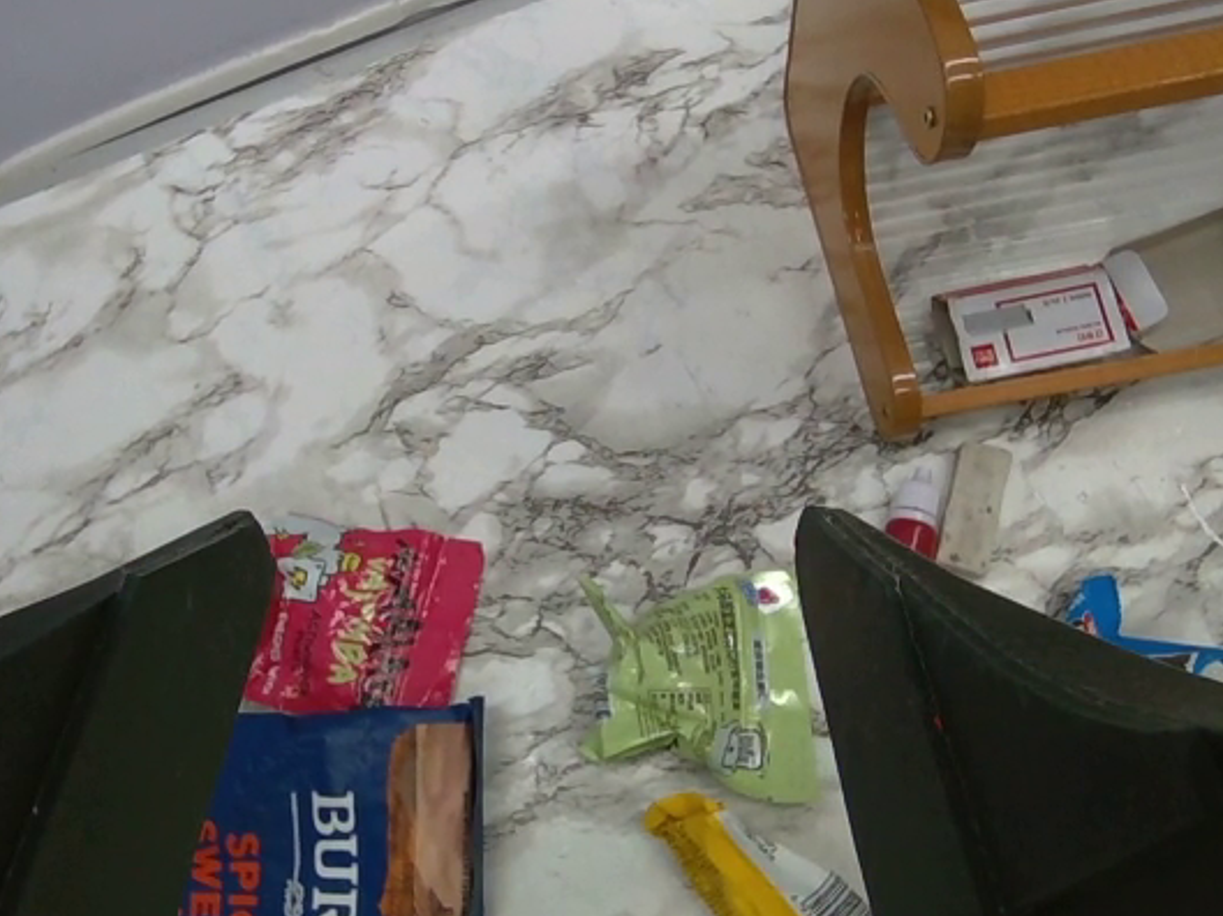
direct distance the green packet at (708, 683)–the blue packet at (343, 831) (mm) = 146
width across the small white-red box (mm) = 39
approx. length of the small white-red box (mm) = 72
